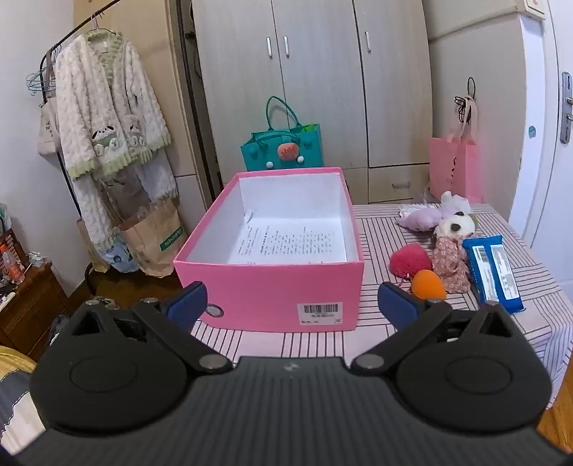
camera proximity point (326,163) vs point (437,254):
point (437,254)
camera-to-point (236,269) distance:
26.8 cm
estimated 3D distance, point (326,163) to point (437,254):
94.0 cm
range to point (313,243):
47.4 cm
